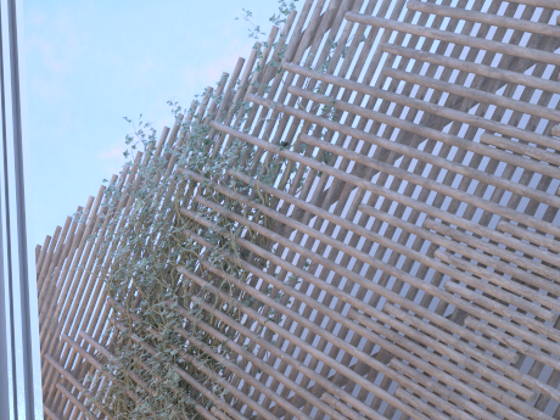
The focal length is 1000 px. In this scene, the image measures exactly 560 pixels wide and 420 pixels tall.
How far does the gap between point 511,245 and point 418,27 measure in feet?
3.36

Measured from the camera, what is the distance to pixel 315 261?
412 cm

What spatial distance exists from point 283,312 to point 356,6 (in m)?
1.24

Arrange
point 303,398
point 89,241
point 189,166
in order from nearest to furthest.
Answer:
1. point 303,398
2. point 189,166
3. point 89,241

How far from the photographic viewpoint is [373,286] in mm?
3837

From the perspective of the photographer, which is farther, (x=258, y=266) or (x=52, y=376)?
(x=52, y=376)

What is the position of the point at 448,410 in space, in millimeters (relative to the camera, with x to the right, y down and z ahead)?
(572, 656, 3394)

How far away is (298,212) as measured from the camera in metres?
4.40

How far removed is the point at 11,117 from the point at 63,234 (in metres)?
3.36

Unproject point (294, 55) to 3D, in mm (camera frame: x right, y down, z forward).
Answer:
(50, -629, 4877)

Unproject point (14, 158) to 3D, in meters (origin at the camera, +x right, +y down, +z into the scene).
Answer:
(-0.62, -0.12, 2.46)

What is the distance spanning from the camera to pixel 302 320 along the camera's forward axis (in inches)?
160

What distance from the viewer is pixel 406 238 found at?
3901mm

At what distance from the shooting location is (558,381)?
3225 mm

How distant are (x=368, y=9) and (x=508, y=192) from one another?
1.25 meters

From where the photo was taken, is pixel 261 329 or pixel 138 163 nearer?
pixel 261 329

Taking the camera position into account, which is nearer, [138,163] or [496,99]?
[496,99]

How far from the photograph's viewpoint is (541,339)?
3243mm

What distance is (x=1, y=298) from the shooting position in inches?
88.7

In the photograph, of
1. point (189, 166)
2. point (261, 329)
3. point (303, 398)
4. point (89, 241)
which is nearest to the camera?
point (303, 398)

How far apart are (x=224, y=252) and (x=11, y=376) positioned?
2.42m

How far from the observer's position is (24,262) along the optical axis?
2340mm

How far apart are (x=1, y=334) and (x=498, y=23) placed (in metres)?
2.26
